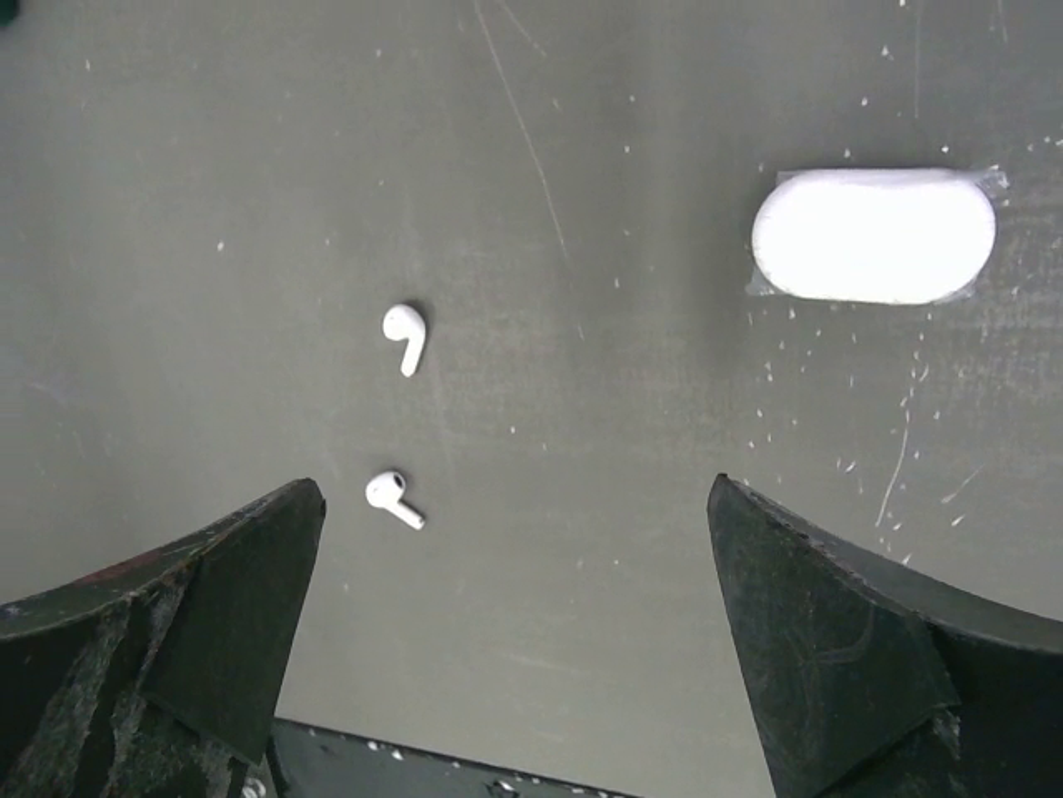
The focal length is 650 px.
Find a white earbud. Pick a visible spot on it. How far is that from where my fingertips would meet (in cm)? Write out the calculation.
Where the fingertips would meet: pixel (514, 493), depth ≈ 14.9 cm
White earbud: pixel (404, 325), depth ≈ 27.9 cm
Ahead = object depth − fingertip depth = 27.9 − 14.9 = 13.0 cm
Right of the fingertips ≈ -5.1 cm
Down from the fingertips ≈ -5.4 cm
Distance = √(ahead² + right² + down²) = √(13.0² + (-5.1)² + (-5.4)²) = 15.0 cm
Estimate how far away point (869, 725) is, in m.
0.081
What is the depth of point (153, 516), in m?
0.391
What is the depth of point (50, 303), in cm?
36.9
